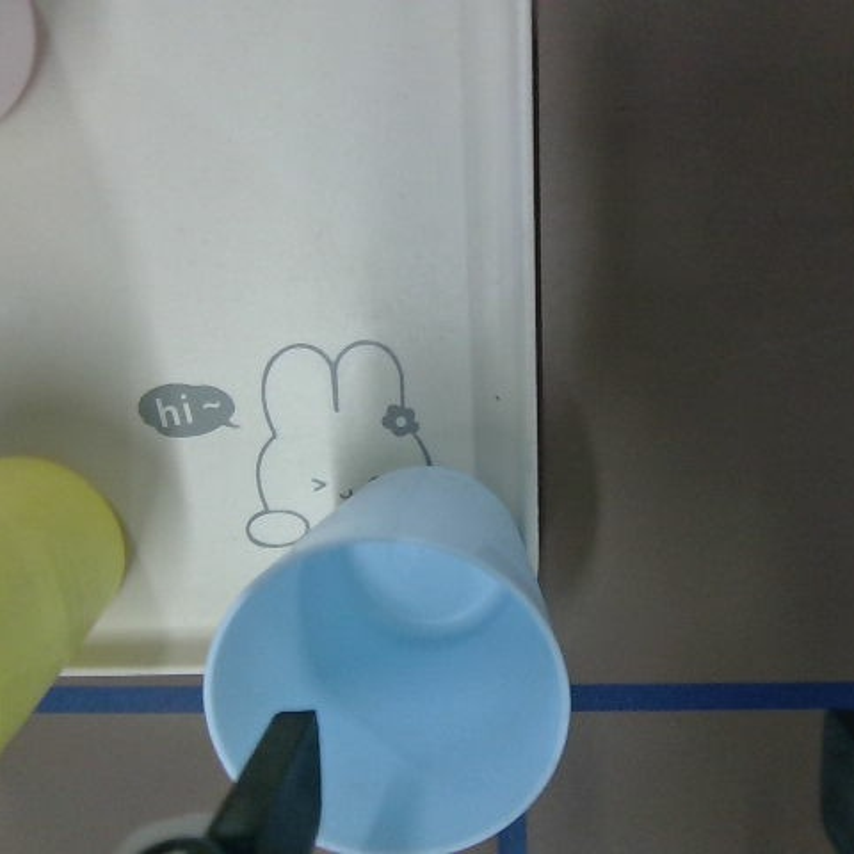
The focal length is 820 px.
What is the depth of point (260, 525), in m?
0.253
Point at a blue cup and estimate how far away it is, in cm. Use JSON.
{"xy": [394, 685], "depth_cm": 23.3}
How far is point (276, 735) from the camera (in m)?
0.133
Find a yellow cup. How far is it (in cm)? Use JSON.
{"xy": [15, 607], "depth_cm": 18.6}
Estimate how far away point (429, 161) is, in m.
0.225
